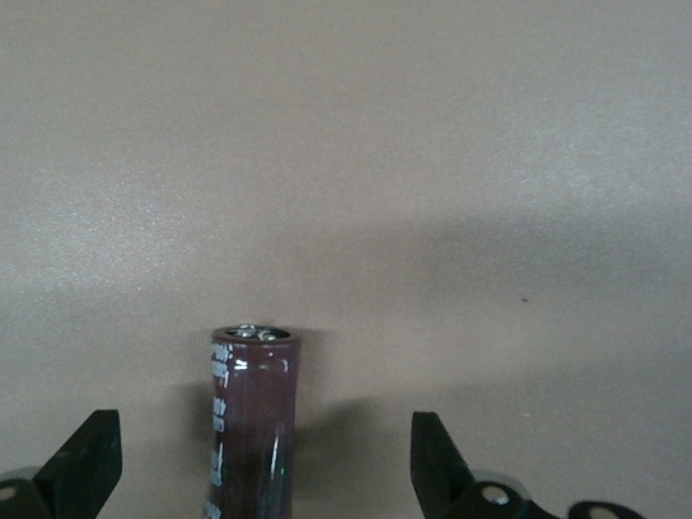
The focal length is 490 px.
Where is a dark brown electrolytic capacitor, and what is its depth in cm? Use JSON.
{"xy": [252, 431], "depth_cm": 14.7}
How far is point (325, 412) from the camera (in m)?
0.17
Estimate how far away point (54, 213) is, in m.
0.18
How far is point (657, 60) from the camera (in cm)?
16.5
